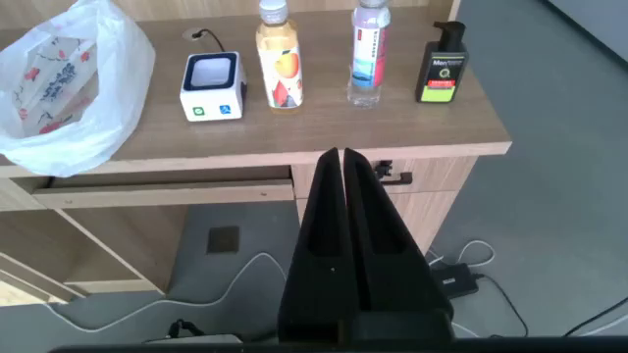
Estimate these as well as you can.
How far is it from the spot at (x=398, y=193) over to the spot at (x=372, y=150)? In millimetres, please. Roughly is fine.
Around 169 mm.
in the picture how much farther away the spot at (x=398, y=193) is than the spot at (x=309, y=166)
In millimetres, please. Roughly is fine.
Around 101 mm.
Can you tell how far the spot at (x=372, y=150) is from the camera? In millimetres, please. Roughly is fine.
Around 509 mm.
